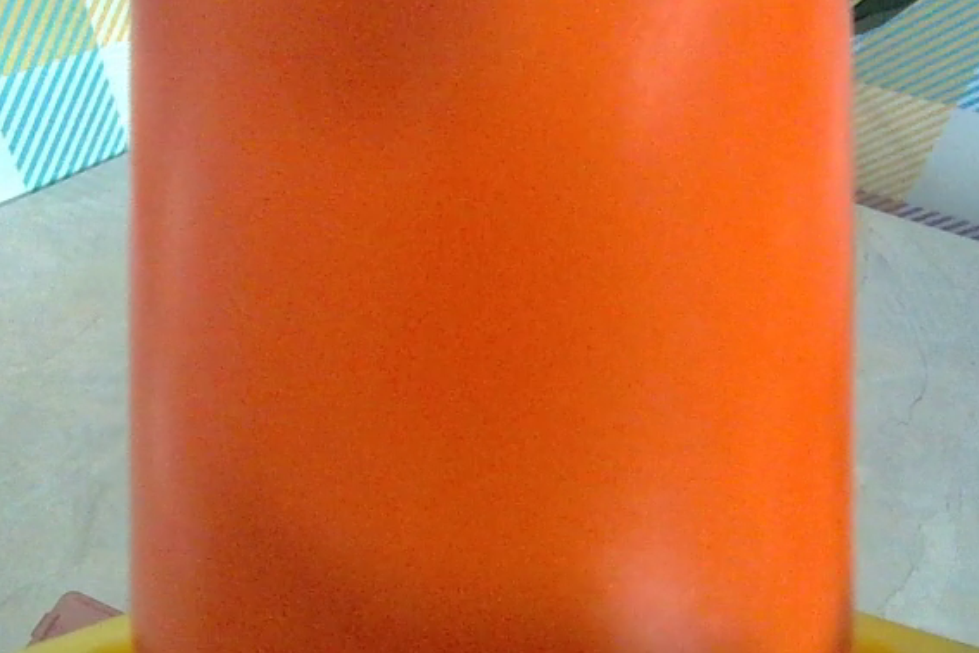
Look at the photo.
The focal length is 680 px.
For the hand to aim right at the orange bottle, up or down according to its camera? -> Up
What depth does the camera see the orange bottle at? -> 5.0 cm
